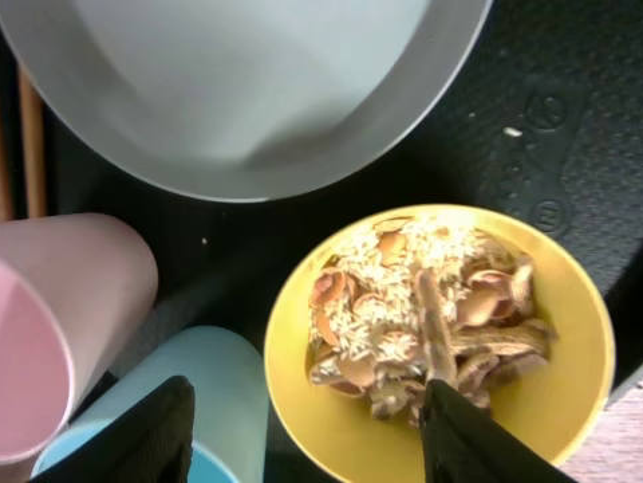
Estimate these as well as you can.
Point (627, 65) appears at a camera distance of 16.6 centimetres.
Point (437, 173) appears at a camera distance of 18.3 centimetres.
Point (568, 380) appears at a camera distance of 16.6 centimetres.
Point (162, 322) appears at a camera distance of 21.4 centimetres.
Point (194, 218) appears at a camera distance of 19.7 centimetres.
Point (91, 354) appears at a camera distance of 13.0 centimetres.
